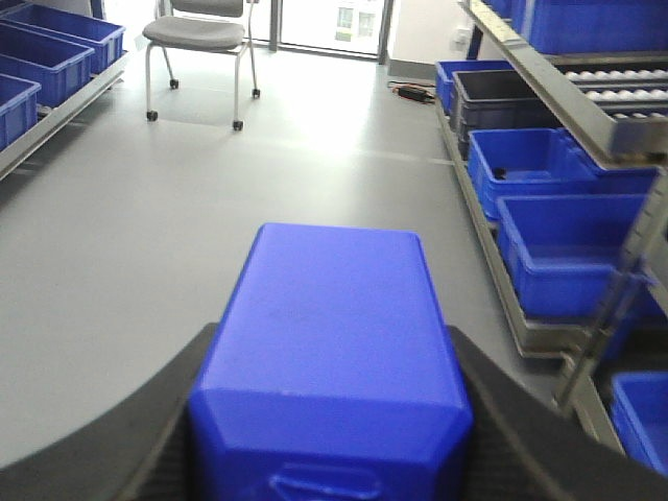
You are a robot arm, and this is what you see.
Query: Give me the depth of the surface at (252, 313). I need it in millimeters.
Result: ~105 mm.
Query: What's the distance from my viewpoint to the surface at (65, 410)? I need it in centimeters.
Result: ~124.0 cm.
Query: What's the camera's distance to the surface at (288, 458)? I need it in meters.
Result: ~0.079 m.
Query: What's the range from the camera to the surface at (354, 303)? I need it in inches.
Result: ~4.3 in.
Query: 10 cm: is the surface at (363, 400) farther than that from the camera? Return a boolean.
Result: False
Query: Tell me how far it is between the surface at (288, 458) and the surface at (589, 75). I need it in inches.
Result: ~56.7 in.
